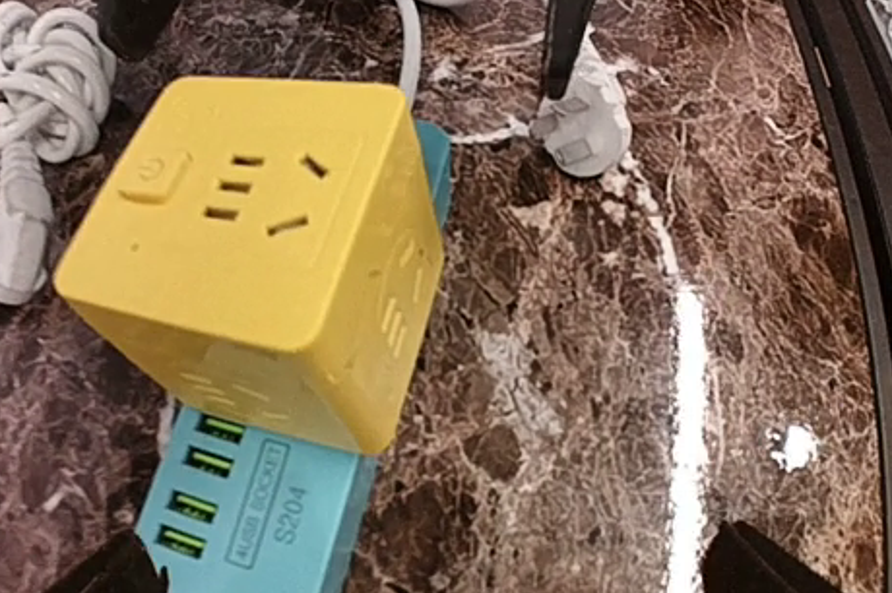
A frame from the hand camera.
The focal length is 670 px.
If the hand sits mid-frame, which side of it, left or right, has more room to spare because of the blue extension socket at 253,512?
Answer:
right
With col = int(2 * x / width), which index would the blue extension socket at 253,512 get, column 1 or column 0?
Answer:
column 0
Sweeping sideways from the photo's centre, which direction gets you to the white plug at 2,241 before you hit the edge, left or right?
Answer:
left
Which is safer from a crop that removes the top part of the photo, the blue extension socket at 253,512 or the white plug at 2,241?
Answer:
the blue extension socket
